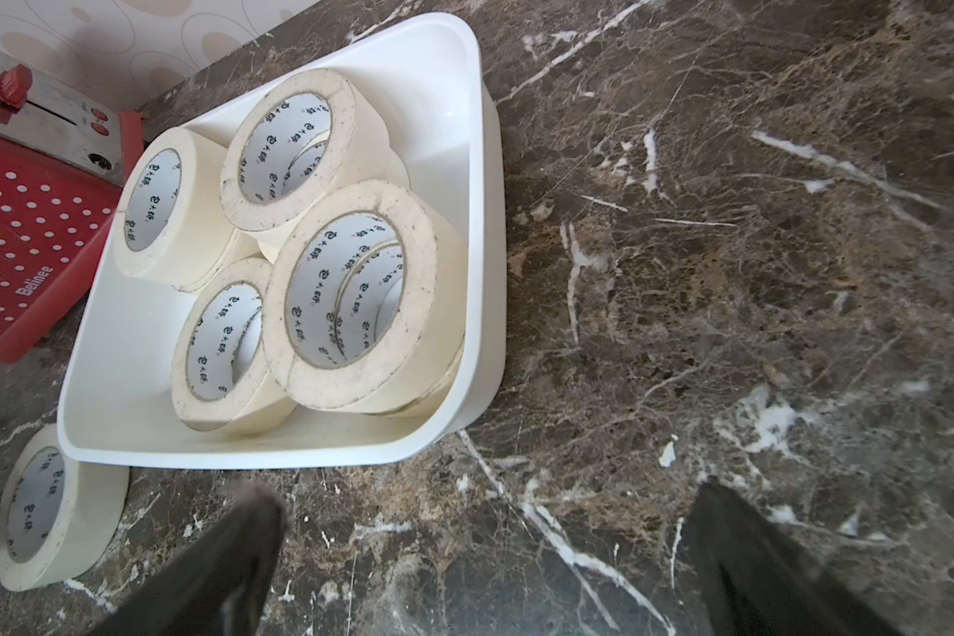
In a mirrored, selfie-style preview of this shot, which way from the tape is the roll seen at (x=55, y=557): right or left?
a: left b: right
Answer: b
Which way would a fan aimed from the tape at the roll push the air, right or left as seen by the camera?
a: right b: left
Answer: b
